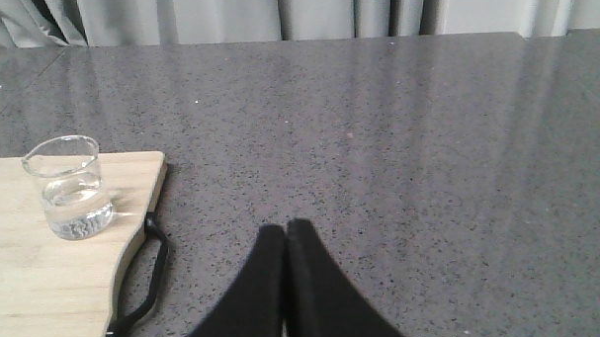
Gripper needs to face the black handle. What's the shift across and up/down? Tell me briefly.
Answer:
Slide 10.0 centimetres to the left and 14.6 centimetres down.
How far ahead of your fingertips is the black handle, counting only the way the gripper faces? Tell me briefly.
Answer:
Something like 13.2 centimetres.
